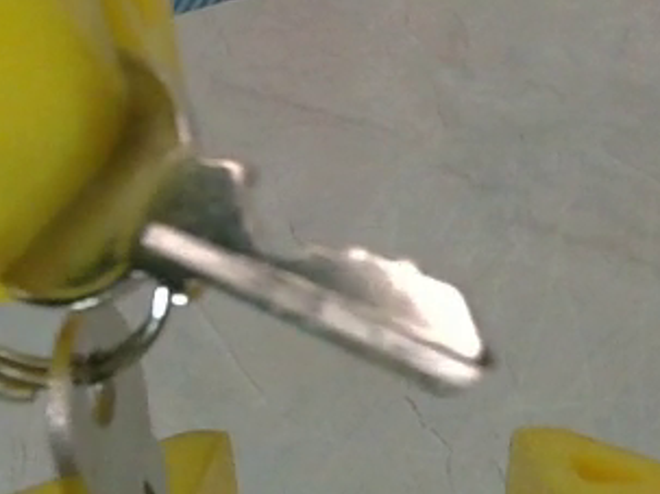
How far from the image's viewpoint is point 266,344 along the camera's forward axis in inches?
14.06

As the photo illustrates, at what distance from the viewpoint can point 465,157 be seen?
1.374ft

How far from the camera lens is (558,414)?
31.4 cm

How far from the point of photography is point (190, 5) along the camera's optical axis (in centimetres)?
63.3

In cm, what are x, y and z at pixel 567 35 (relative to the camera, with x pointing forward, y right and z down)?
(47.8, 13.7, -12.1)

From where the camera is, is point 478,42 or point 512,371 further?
point 478,42

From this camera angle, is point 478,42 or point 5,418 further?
point 478,42

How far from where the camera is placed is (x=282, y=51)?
0.510 meters

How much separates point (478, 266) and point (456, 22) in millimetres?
199

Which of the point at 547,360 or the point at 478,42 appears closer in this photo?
the point at 547,360

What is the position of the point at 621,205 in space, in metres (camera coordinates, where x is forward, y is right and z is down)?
(0.380, 0.131, -0.019)

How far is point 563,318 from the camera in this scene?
0.342 meters

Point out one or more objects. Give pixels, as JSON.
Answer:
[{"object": "key", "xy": [323, 281]}]

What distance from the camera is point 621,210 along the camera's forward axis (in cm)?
37.8

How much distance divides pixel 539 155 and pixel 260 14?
0.743ft

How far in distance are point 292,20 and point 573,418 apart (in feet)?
1.055

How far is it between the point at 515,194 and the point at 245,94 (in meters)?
0.173

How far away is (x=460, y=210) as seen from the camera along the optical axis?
39.3cm
